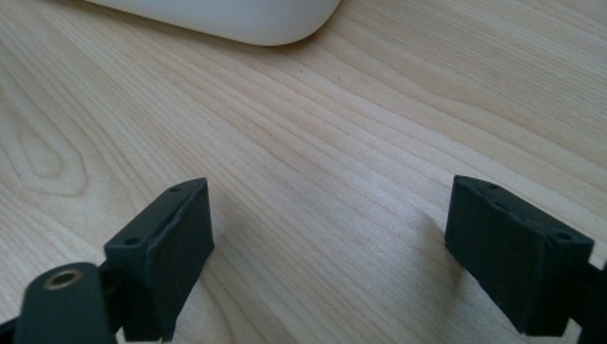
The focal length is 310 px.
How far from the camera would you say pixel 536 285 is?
0.06m

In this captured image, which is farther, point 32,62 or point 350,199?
point 32,62

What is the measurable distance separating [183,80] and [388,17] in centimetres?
10.9

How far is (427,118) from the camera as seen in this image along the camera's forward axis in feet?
0.43

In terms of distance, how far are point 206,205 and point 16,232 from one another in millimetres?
75

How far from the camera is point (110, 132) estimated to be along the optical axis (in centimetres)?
12.6

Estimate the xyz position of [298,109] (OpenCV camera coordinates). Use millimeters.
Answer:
(-2, -27, 134)

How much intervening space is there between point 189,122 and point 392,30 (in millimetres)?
110

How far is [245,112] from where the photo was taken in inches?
5.22

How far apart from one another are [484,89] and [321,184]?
89mm

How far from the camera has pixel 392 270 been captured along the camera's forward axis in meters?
0.10

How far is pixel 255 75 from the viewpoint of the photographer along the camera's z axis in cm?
14.3

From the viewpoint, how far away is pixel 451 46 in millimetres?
153

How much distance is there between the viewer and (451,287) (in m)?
0.10

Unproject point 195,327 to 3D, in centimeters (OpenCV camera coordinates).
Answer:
(-3.3, 4.7, 9.4)

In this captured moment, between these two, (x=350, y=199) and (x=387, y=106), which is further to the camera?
(x=387, y=106)

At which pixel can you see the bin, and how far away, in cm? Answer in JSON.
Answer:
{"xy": [244, 17], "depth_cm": 13.3}
